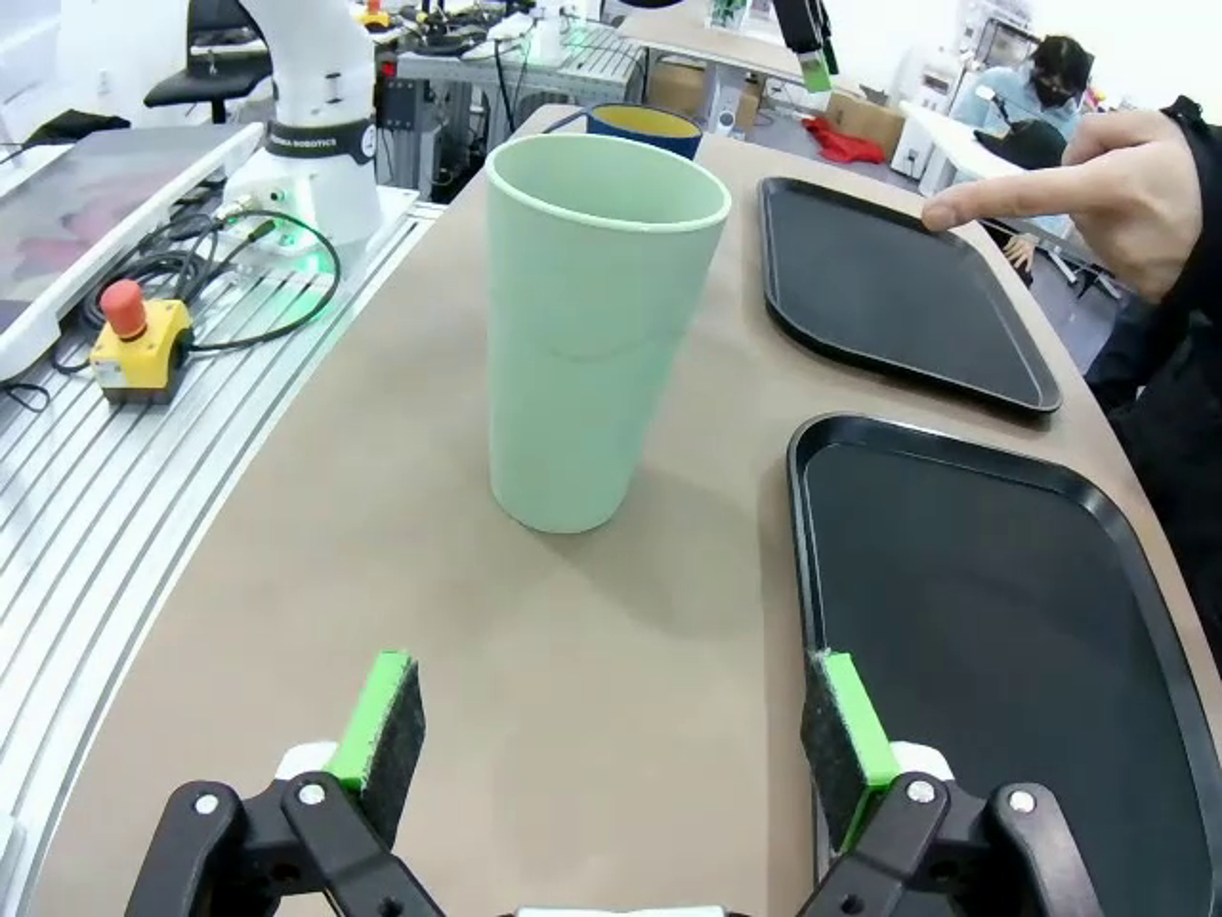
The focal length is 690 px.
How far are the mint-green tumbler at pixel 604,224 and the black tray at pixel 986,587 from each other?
27.6 cm
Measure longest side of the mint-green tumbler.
16.6 cm
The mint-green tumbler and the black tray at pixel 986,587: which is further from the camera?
the black tray
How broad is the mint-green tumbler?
7.3 cm
